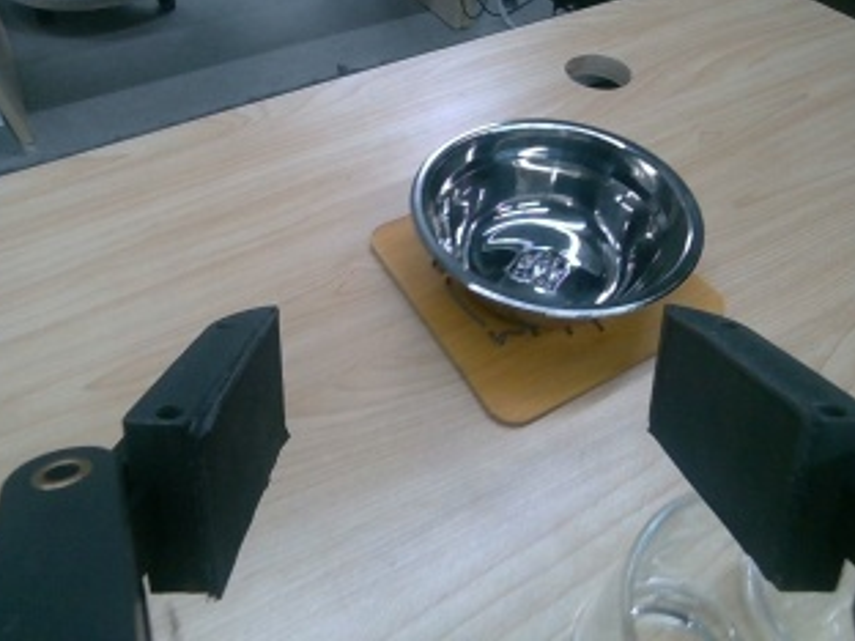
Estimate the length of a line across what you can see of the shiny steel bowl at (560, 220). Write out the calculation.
Real size ≈ 13.1 cm
Opposite edges: (415, 220), (700, 220)
Size in the image = 700 - 415 = 285 px
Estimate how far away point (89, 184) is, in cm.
36.1
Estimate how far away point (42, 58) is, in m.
1.560
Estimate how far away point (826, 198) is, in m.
0.358
